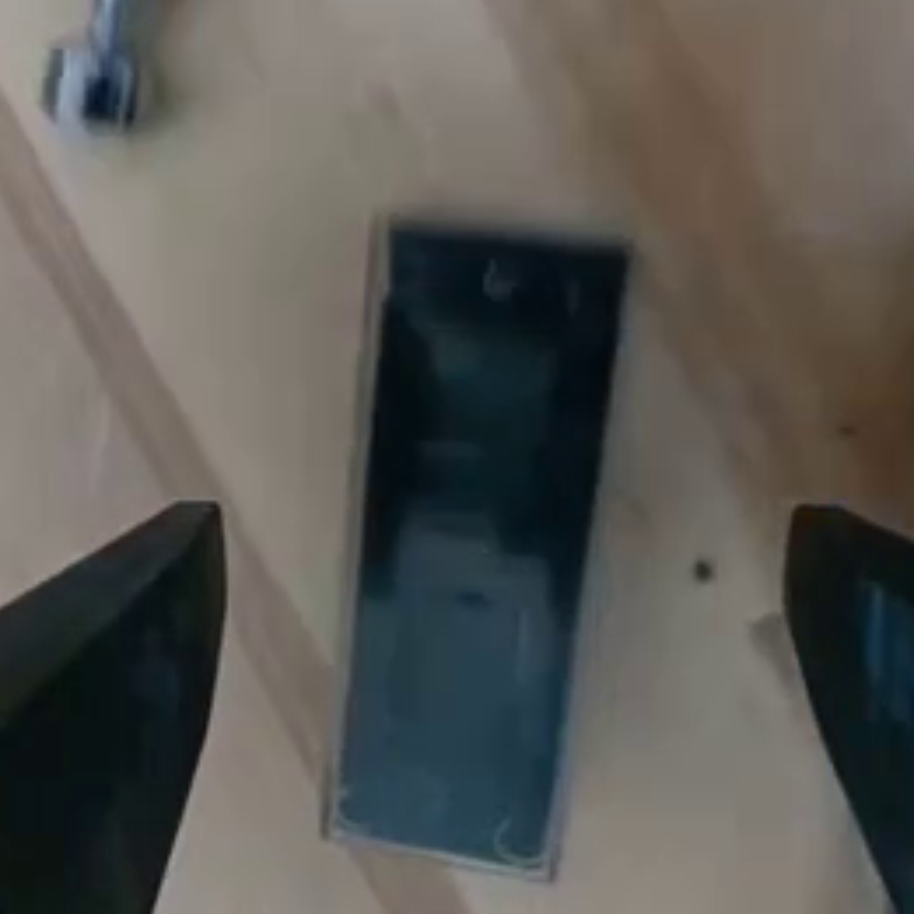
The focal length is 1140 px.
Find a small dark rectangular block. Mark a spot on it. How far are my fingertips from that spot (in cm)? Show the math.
Where the fingertips would meet: at (514, 543), depth: about 10.9 cm
Small dark rectangular block: at (474, 544), depth: about 11.1 cm
Forward = object depth - fingertip depth = 11.1 - 10.9 = 0.2 cm
Right of the fingertips: about -0.4 cm
Down from the fingertips: about 0.1 cm
Straight-line distance = sqrt(forward^2 + right^2 + down^2) = sqrt(0.2^2 + (-0.4)^2 + 0.1^2) = 0.5 cm
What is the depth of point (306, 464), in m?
0.123
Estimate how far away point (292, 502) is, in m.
0.124
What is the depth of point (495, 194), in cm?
11.3
